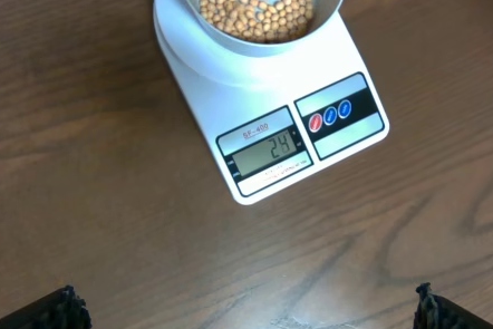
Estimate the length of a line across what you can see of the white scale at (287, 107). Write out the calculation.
Actual span ≈ 14.9 cm
Edges: (189, 103), (344, 28)
Span in pixels = √((344 − 189)² + (103 − 28)²) = 172 px
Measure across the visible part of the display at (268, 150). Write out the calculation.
Actual span ≈ 5.1 cm
Edges: (237, 165), (292, 140)
Span in pixels = √((292 − 237)² + (165 − 140)²) = 60 px
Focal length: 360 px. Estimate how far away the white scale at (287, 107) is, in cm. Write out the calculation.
Depth = focal length × actual span / span in pixels = 360 × 14.9 / 172 = 31.2 cm
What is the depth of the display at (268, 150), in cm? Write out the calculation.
Depth = focal length × actual span / span in pixels = 360 × 5.1 / 60 = 30.6 cm
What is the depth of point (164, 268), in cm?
30.4
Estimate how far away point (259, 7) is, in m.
0.272
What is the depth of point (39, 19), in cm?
30.7
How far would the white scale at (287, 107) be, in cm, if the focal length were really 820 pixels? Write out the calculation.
Depth = focal length × actual span / span in pixels = 820 × 14.9 / 172 = 71.0 cm
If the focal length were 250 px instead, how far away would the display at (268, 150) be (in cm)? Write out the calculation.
Depth = focal length × actual span / span in pixels = 250 × 5.1 / 60 = 21.2 cm
